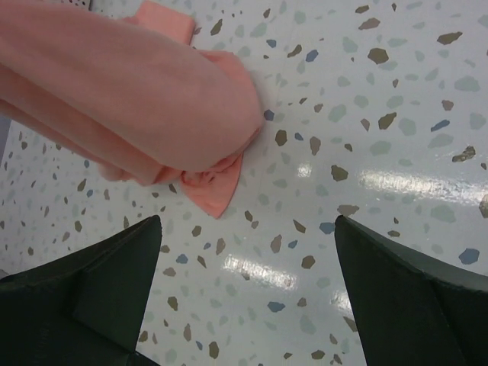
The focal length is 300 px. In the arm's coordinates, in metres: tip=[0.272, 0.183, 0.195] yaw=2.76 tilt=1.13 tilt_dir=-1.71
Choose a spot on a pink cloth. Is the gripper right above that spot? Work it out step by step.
Pink cloth: at (158, 110)
Where the gripper would land: (329, 236)
Error right in the image ≈ -0.111 m
Error up in the image ≈ 0.105 m
Image right, in the arm's axes = (cos(yaw), sin(yaw)) = (cos(2.76), sin(2.76)) = (-0.928, 0.372)
Image up, in the arm's axes = (-sin(yaw), cos(yaw)) = (-0.372, -0.928)
Move = error right · image right + error up · image up = -0.111 · (-0.928, 0.372) + 0.105 · (-0.372, -0.928) = (0.064, -0.139) m
New position = tip + move = (0.272, 0.183) + (0.064, -0.139) = (0.336, 0.044) m
Length of the move = √(0.064² + (-0.139)²) = 0.153 m
Lined up (within 0.02 m)? 0.153 ≥ 0.02, so no
